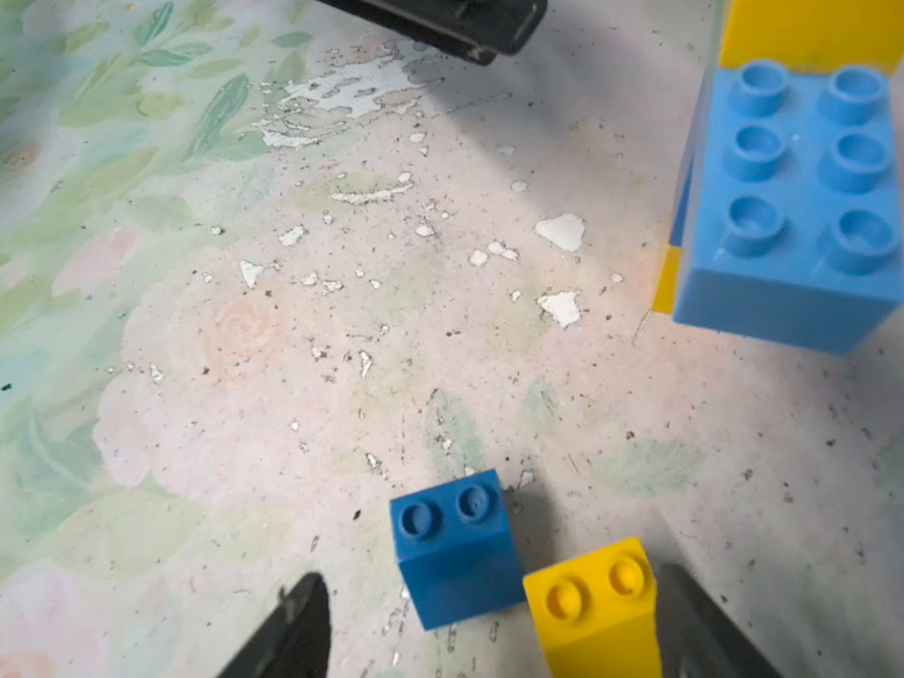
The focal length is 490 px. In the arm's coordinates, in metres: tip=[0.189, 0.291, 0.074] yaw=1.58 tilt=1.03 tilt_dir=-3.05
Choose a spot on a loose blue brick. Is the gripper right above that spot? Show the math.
Loose blue brick: pixel (456, 549)
Where the gripper would land: (507, 606)
Gap right in the picture ≈ -0.012 m
Gap up in the picture ≈ 0.011 m
Picture right, in the arm's axes = (cos(yaw), sin(yaw)) = (cos(1.58), sin(1.58)) = (-0.009, 1.000)
Picture up, in the arm's axes = (-sin(yaw), cos(yaw)) = (-1.000, -0.009)
Move = gap right × picture right + gap up × picture up = -0.012 × (-0.009, 1.000) + 0.011 × (-1.000, -0.009) = (-0.011, -0.012) m
New position = tip + move = (0.189, 0.291) + (-0.011, -0.012) = (0.178, 0.279) m
Distance to move = √((-0.011)² + (-0.012)²) = 0.016 m
Lined up (within 0.02 m)? 0.016 < 0.02, so yes
